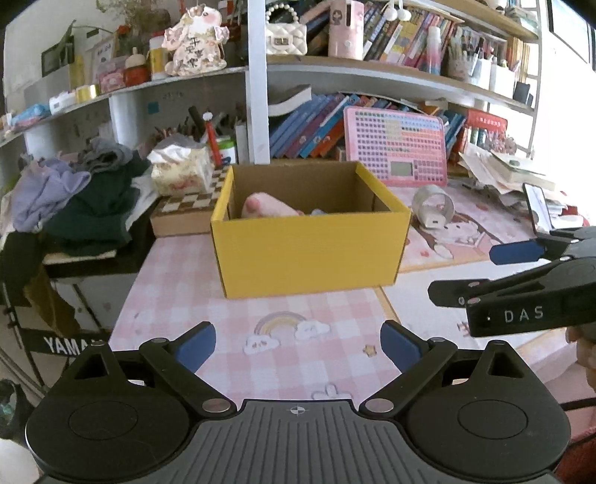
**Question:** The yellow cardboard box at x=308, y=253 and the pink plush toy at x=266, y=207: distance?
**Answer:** About 5.4 inches.

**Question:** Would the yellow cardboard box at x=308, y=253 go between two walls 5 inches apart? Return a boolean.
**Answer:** False

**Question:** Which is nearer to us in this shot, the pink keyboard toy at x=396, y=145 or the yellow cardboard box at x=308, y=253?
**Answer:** The yellow cardboard box.

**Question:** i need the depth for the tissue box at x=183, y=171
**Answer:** About 19.5 inches.

